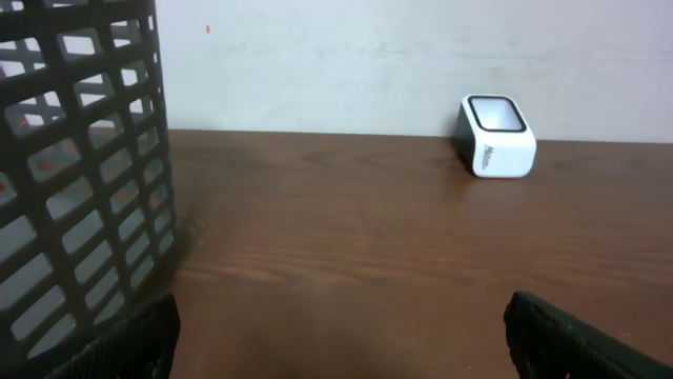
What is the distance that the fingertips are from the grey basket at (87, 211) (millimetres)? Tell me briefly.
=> 169 mm.
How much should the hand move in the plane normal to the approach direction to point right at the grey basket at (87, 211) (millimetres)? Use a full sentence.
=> It's 140 mm to the left and 21 mm down in the gripper's frame.
